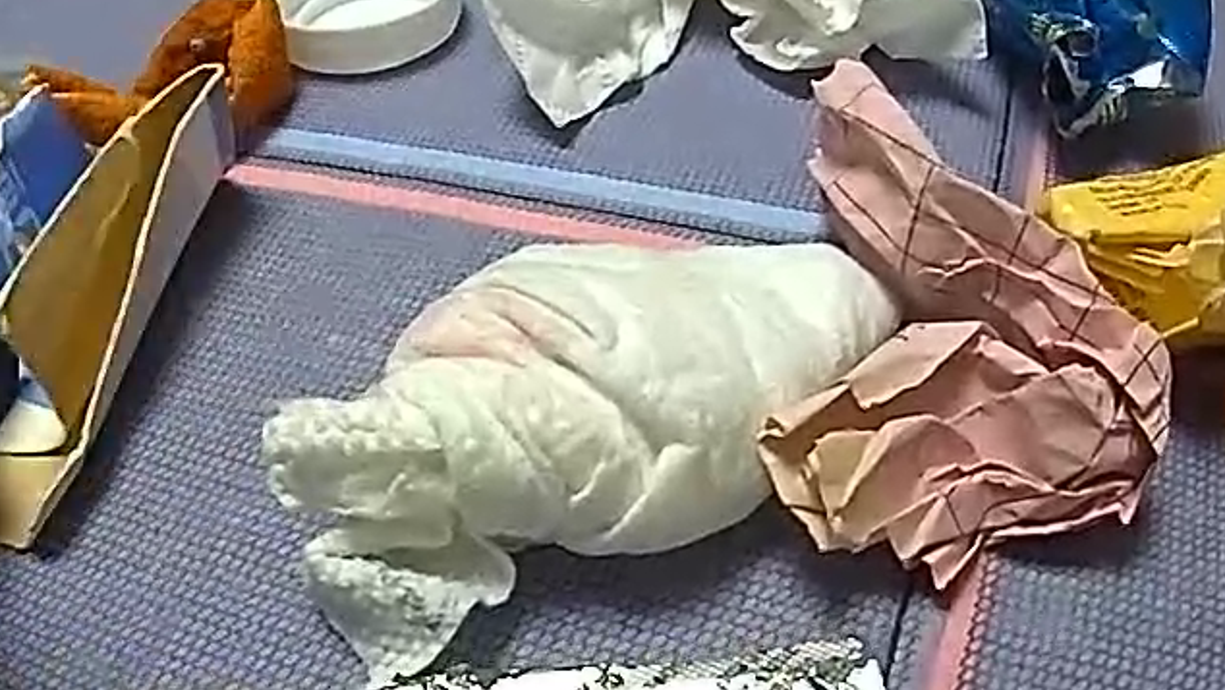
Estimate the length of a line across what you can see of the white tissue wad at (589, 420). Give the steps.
Physical size: about 4.1 cm
Endpoints: (511, 252), (652, 555)
Size in pixels = sqrt((652 - 511)^2 + (555 - 252)^2) = 334 px
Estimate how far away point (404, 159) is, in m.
0.20
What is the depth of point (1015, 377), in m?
0.14
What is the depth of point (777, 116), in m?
0.20
